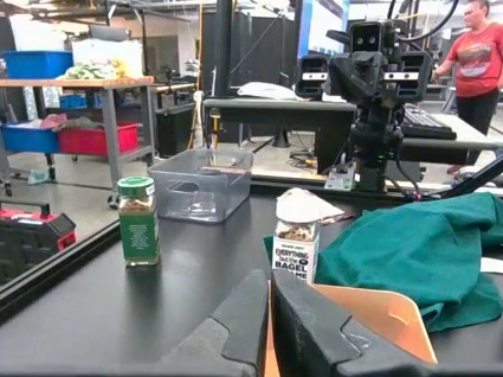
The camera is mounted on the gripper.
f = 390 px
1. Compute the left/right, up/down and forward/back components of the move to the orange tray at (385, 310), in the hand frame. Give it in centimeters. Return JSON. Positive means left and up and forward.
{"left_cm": -11.0, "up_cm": -11.9, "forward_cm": 16.6}
